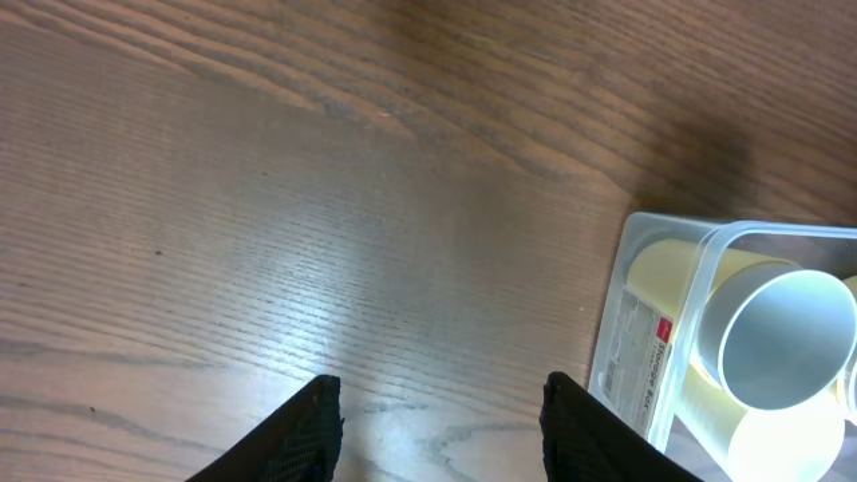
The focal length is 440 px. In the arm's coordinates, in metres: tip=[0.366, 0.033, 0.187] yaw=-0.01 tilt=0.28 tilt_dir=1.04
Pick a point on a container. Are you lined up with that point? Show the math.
Container: at (715, 255)
Where the gripper would land: (389, 228)
Gap right in the picture ~ 0.150 m
Gap up in the picture ~ 0.004 m
Picture right, in the arm's axes = (cos(yaw), sin(yaw)) = (cos(-0.01), sin(-0.01)) = (1.000, -0.010)
Picture up, in the arm's axes = (-sin(yaw), cos(yaw)) = (0.010, 1.000)
Move = gap right * picture right + gap up * picture up = 0.150 * (1.000, -0.010) + 0.004 * (0.010, 1.000) = (0.150, 0.003) m
Goal = tip + move = (0.366, 0.033) + (0.150, 0.003) = (0.516, 0.036) m
Length of the move = sqrt(0.150**2 + 0.003**2) = 0.150 m
Lined up (within 0.02 m)? 0.150 >= 0.02, so no
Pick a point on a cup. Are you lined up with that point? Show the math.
Cup: at (778, 323)
Where the gripper would land: (389, 228)
Gap right in the picture ~ 0.207 m
Gap up in the picture ~ -0.039 m
Picture right, in the arm's axes = (cos(yaw), sin(yaw)) = (cos(-0.01), sin(-0.01)) = (1.000, -0.010)
Picture up, in the arm's axes = (-sin(yaw), cos(yaw)) = (0.010, 1.000)
Move = gap right * picture right + gap up * picture up = 0.207 * (1.000, -0.010) + (-0.039) * (0.010, 1.000) = (0.207, -0.041) m
Goal = tip + move = (0.366, 0.033) + (0.207, -0.041) = (0.573, -0.008) m
Length of the move = sqrt(0.207**2 + (-0.041)**2) = 0.211 m
Lined up (within 0.02 m)? 0.211 >= 0.02, so no
